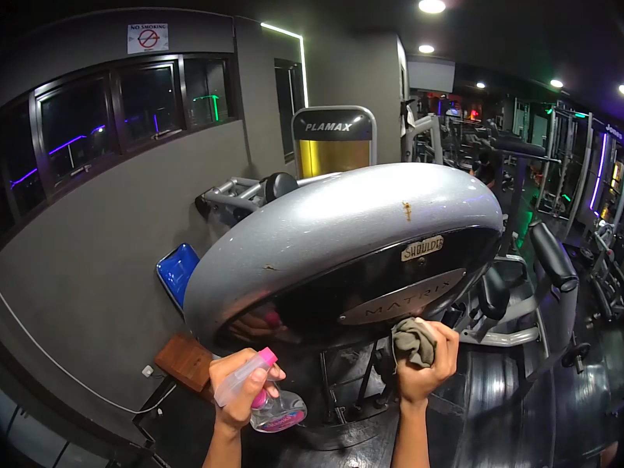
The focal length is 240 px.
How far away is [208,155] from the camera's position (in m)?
1.505

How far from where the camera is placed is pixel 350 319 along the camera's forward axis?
0.243 m

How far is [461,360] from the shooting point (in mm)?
1287

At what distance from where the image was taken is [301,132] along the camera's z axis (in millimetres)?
1670

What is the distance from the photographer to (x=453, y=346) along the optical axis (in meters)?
0.250

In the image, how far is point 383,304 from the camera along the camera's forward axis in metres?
0.240

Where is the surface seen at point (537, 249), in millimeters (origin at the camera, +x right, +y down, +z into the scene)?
(1484, 92, 1045)

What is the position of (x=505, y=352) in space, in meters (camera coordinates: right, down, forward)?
(1.479, 0.900, 1.212)

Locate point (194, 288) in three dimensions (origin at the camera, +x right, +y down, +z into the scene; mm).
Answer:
(-144, 66, 262)

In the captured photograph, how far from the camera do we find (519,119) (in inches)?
161.73

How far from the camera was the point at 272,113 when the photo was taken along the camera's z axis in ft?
6.586

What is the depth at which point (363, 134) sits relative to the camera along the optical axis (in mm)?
1501

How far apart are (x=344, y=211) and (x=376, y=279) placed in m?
0.240
